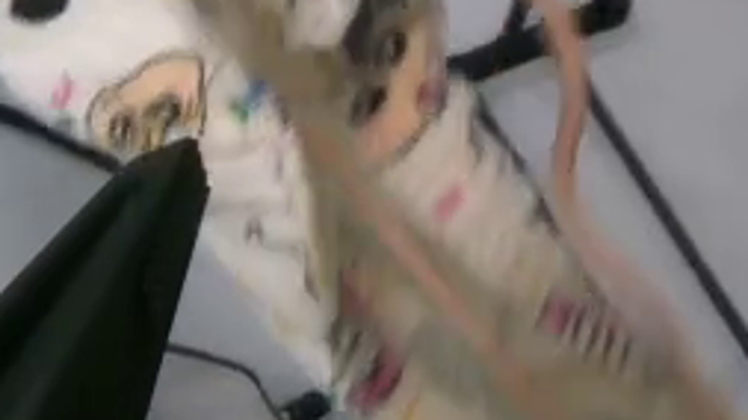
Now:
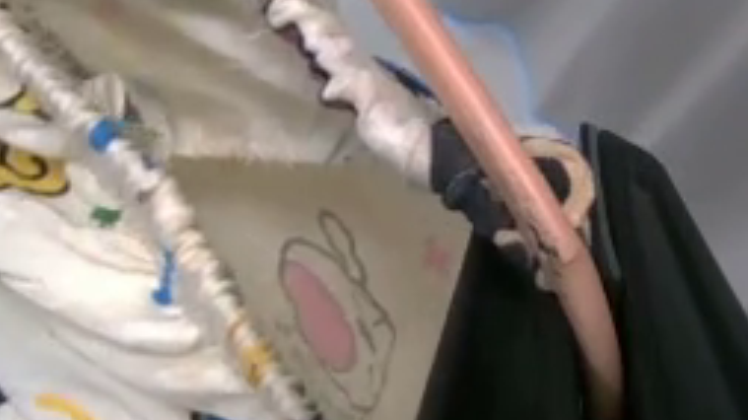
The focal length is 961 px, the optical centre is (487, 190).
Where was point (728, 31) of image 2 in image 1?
out of view
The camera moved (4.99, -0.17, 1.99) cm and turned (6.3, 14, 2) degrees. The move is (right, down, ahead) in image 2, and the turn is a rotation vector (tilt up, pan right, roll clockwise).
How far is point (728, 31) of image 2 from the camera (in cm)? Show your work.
Match in image 1: out of view, so can't triangulate
Depth by eye: about 131.1 cm
